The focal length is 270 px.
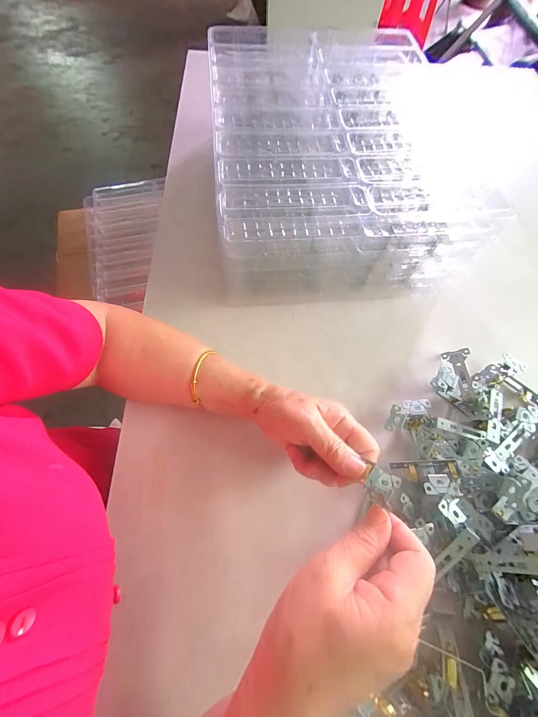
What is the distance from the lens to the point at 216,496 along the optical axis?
310 mm

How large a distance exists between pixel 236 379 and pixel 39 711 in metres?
0.243

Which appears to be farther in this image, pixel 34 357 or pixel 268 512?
pixel 268 512

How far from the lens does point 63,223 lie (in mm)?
767

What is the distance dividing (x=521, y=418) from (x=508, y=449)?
0.132 feet

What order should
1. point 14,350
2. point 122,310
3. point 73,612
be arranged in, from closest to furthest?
point 73,612, point 14,350, point 122,310

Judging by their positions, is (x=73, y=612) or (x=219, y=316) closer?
(x=73, y=612)

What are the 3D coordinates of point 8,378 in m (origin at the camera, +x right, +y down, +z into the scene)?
(-0.198, 0.015, 0.204)

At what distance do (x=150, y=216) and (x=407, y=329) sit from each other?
2.448ft

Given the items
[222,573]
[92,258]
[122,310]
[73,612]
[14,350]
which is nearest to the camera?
[73,612]

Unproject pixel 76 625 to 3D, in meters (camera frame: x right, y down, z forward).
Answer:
(-0.126, 0.175, 0.175)

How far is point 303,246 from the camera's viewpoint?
32.6 cm

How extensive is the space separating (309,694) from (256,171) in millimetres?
486

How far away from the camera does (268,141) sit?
38.4 centimetres

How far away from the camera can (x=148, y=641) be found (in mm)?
263

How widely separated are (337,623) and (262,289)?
0.352 metres

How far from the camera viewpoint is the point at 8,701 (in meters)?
0.139

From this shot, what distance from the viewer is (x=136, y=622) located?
270 mm

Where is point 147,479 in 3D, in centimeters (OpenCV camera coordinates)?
(-14.2, 14.2, 31.4)

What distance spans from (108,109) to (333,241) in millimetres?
2430

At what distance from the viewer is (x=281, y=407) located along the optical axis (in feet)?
0.854

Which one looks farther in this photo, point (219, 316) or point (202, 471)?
point (219, 316)

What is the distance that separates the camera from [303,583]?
172 mm
